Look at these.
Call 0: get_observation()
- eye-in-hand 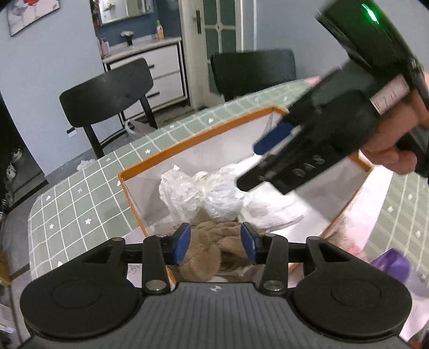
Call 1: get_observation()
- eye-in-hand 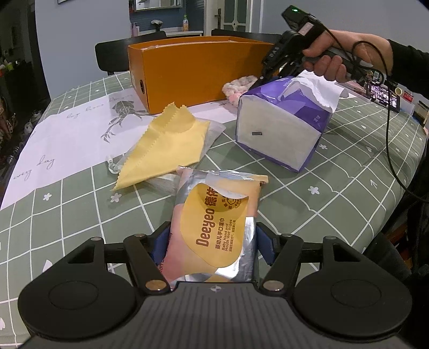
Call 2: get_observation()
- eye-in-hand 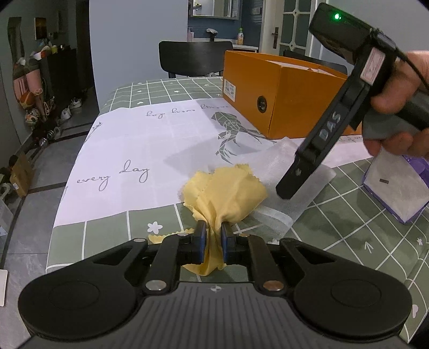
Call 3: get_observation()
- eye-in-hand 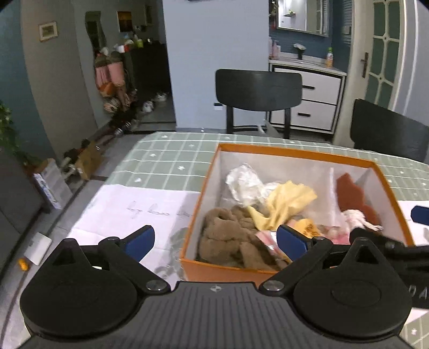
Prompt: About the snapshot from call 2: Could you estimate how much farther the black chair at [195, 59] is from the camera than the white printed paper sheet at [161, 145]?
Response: Close to 0.621 meters.

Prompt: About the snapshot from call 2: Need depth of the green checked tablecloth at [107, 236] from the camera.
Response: Roughly 0.156 meters from the viewpoint.

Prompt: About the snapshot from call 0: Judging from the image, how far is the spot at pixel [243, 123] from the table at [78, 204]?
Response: Close to 0.368 meters.

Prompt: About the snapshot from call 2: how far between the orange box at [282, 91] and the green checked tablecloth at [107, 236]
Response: roughly 0.274 meters

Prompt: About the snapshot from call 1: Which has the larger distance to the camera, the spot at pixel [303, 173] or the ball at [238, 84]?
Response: The ball at [238, 84] is farther.

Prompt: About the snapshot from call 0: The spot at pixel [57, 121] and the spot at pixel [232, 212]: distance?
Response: Estimated: 1.767 meters.

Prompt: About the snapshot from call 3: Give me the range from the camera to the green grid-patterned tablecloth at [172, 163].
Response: The depth is 0.485 meters.

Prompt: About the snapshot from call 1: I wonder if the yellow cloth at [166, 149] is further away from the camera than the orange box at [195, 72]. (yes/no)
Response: No.

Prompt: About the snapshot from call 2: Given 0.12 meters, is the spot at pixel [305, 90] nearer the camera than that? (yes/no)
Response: No.

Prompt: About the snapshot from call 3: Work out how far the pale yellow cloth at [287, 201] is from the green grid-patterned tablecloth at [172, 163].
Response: Estimated: 0.307 meters.

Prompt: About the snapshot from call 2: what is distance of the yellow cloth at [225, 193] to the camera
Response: The depth is 0.162 meters.

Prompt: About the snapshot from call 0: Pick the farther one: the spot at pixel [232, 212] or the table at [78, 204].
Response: The more distant is the table at [78, 204].

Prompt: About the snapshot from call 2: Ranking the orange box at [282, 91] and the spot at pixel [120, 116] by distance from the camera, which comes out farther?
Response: The spot at pixel [120, 116], by depth.

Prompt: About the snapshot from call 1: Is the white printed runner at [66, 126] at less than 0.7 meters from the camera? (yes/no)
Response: Yes.

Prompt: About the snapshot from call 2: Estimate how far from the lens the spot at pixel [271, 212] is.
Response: Somewhere near 0.185 meters.

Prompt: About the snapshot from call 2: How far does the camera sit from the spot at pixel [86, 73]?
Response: The spot at pixel [86, 73] sits about 2.603 meters away.

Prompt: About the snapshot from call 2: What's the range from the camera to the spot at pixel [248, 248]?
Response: The depth is 0.090 meters.

